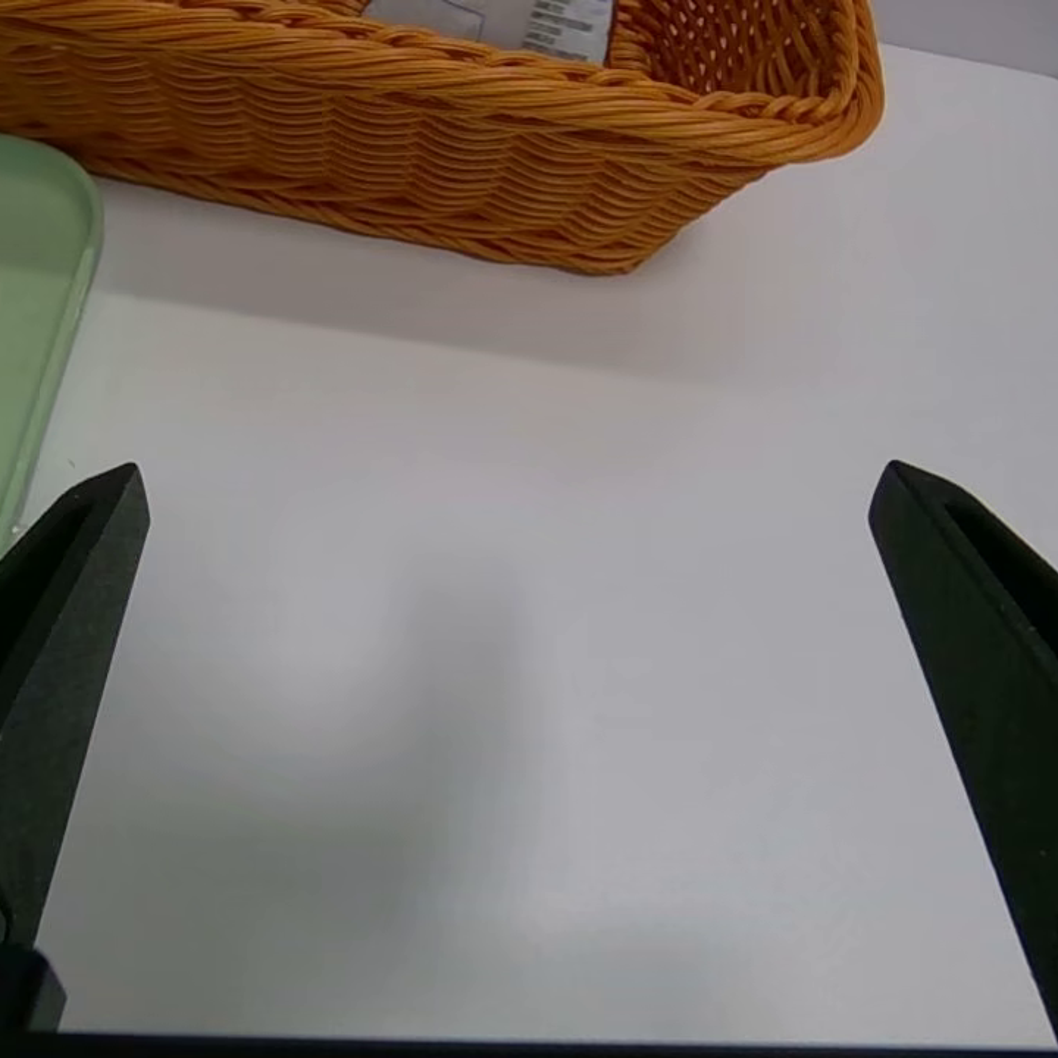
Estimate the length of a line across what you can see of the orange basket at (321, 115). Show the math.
Real size ≈ 24.6 cm
Edges: (21, 136), (866, 136)
Size in the image = 866 − 21 = 845 px
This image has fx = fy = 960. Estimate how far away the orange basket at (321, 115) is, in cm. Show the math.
Depth = focal length × real size / size in the image = 960 × 24.6 / 845 = 27.9 cm
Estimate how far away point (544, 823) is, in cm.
22.8
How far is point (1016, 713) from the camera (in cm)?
9.4
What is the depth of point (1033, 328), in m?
0.354
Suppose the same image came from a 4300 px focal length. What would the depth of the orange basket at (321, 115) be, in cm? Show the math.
Depth = focal length × real size / size in the image = 4300 × 24.6 / 845 = 125.2 cm
